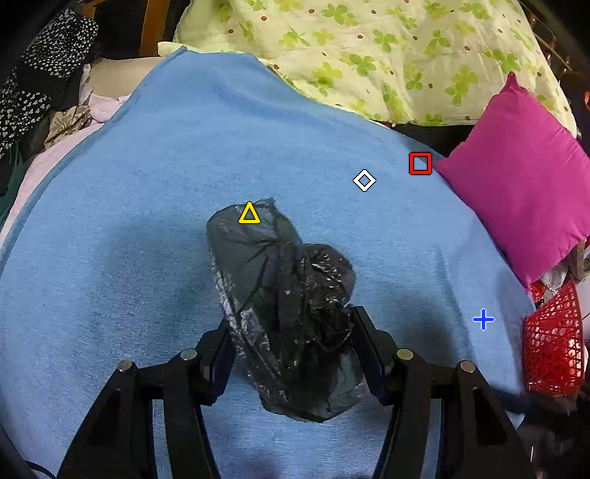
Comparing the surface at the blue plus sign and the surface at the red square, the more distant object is the surface at the red square.
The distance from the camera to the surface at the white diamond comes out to 285 mm.
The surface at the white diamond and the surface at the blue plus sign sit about 252 mm from each other.
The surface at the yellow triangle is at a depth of 113 mm.
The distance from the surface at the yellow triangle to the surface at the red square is 473 mm.
